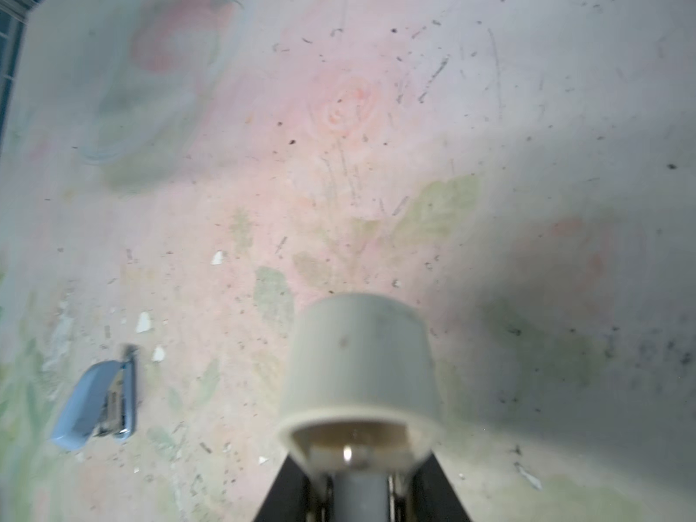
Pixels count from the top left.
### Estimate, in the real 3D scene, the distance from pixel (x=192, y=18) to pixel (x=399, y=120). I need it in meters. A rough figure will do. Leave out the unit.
0.26

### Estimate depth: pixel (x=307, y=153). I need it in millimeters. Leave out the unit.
206

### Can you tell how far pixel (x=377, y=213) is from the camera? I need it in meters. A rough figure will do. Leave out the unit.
0.17

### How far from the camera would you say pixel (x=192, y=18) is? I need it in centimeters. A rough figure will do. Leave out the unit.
30

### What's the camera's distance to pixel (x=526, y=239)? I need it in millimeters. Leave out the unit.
137

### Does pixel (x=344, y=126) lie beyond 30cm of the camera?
No

